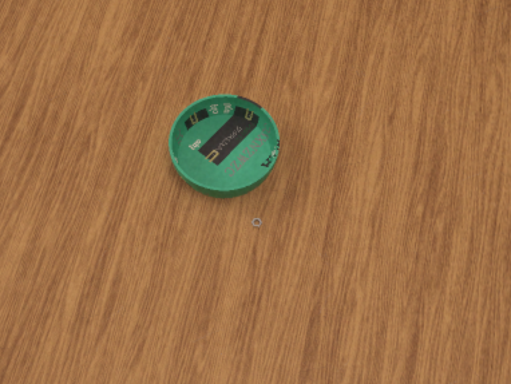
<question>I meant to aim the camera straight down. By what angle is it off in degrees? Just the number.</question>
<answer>27</answer>
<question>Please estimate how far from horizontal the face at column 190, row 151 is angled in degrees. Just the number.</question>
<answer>0</answer>
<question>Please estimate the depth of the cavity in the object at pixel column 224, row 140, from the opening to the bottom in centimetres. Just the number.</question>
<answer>2.9</answer>
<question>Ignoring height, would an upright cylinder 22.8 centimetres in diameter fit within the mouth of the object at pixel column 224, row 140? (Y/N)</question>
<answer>N</answer>
